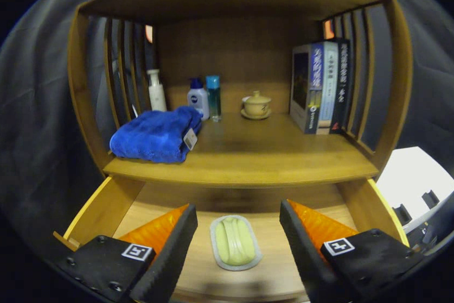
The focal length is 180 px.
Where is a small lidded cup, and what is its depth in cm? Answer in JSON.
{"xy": [256, 104], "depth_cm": 49.1}
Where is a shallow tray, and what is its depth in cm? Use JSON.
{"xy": [235, 242], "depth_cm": 25.8}
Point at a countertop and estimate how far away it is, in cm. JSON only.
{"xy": [264, 161], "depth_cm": 32.0}
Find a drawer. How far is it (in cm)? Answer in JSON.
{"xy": [102, 212], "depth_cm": 23.7}
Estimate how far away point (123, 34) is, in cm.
30.5
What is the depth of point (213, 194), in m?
0.395
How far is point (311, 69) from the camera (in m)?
0.352
